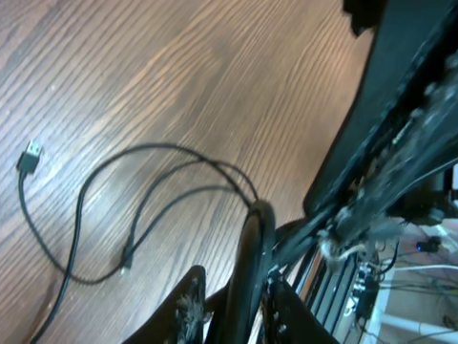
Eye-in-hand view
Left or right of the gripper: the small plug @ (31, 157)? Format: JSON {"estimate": "left"}
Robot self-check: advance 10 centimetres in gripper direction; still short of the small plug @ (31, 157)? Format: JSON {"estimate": true}
